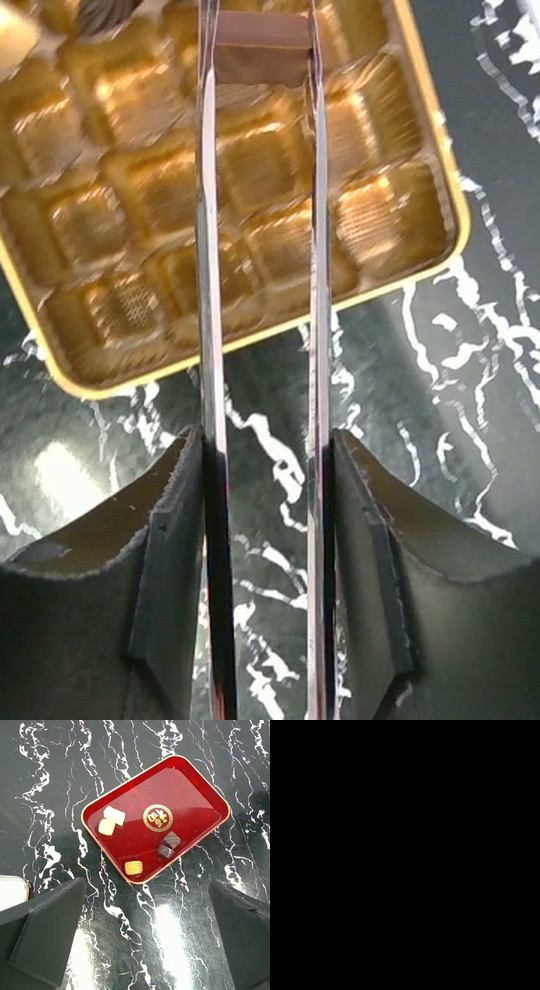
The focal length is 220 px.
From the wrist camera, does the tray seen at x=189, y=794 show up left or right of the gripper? Right.
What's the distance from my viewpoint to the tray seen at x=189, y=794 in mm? 428 mm.
